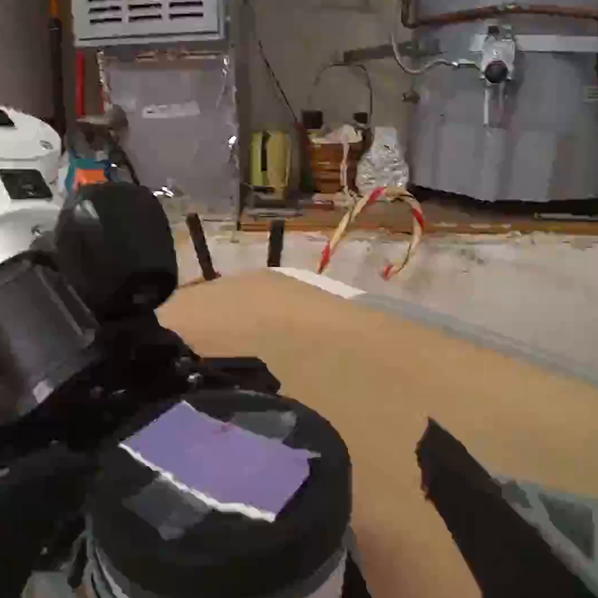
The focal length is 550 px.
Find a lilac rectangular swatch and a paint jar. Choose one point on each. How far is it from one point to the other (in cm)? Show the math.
Lilac rectangular swatch: pixel (239, 472), depth ~ 13.9 cm
Paint jar: pixel (235, 593), depth ~ 11.9 cm
Difference in the image plane ~ 2.2 cm
Depth difference = 13.9 - 11.9 = 2.0 cm
Distance = sqrt(difference in the image plane**2 + depth difference**2) = sqrt(2.2**2 + 2.0**2) = 3.0 cm
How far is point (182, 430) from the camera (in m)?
0.154
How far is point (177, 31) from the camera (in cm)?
122.5
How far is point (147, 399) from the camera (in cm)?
18.5
